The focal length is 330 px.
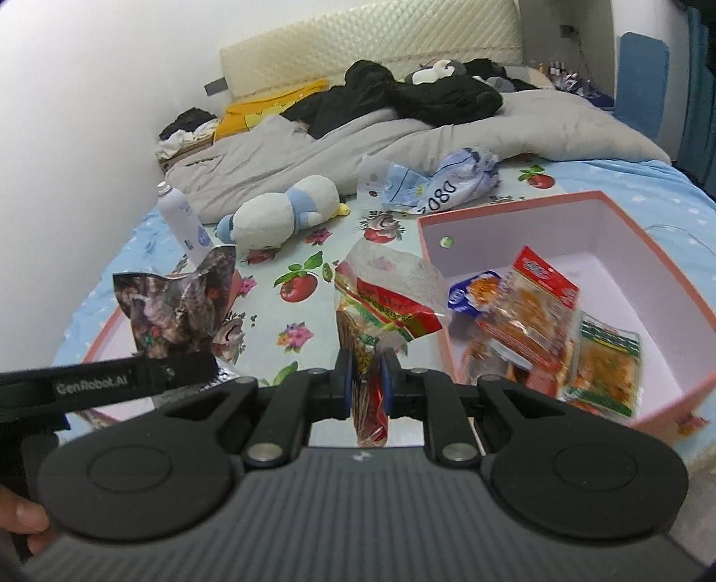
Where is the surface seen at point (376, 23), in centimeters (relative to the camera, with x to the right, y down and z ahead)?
(7.5, -145.6, 149.6)

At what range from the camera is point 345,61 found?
1.651m

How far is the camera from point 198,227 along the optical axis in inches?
23.12

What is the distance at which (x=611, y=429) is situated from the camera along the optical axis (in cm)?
5.2

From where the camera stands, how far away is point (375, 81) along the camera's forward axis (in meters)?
0.996

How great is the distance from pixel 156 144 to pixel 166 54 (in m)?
0.705

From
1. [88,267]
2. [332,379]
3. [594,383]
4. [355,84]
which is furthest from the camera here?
[88,267]

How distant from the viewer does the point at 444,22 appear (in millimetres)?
1450

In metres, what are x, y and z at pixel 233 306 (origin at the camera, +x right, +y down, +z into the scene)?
(-0.239, 0.054, 0.577)

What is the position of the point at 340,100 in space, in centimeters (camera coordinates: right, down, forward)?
(-7.8, -59.2, 100.3)

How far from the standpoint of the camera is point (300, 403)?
7.7cm

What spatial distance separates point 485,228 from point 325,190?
342 millimetres

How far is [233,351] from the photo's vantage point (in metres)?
0.495

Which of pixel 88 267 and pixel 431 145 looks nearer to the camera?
pixel 431 145

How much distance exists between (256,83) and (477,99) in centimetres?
150.1

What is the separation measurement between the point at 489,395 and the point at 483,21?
2127mm

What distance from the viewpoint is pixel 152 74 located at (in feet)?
5.053

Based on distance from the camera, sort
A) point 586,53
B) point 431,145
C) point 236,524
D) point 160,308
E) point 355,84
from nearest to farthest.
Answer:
point 236,524 < point 160,308 < point 431,145 < point 355,84 < point 586,53

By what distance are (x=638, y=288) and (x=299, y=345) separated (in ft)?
1.674

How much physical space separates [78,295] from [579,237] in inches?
70.16

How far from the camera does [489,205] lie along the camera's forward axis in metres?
0.438

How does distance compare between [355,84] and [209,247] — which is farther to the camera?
[355,84]
